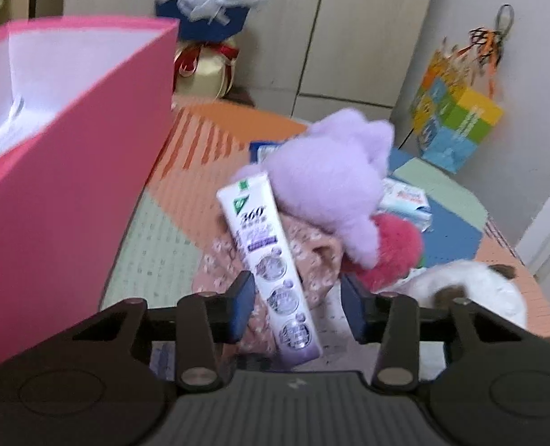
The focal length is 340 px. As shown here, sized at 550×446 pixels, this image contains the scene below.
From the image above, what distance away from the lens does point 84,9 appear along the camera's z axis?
643 mm

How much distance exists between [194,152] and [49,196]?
8.40 inches

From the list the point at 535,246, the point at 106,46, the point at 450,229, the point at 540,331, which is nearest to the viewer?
the point at 540,331

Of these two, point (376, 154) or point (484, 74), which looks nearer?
point (376, 154)

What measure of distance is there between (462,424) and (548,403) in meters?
0.02

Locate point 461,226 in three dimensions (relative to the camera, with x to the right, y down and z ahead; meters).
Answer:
(0.193, 0.006, 0.310)

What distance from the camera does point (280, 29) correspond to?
2.640 ft

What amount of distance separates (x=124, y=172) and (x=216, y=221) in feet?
0.25

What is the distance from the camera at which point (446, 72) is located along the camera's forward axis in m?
0.64

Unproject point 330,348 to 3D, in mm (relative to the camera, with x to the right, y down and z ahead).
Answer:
(30, 70, 176)

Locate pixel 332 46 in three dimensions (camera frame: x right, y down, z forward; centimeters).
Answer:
(16.1, -50.8, 85.8)

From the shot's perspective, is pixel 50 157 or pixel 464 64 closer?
pixel 50 157

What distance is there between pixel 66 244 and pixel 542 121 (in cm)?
73.1

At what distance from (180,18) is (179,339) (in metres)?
0.63

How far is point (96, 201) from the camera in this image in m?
0.15

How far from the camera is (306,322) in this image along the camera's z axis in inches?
6.19

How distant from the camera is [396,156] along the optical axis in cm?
41.4

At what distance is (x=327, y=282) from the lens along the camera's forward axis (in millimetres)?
178

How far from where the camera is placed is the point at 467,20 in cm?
67.1

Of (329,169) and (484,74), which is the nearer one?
(329,169)

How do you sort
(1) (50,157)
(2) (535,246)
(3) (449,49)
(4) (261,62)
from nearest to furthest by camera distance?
(1) (50,157)
(2) (535,246)
(3) (449,49)
(4) (261,62)

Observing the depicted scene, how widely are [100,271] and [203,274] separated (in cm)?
6.0

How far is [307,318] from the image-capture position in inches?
6.23
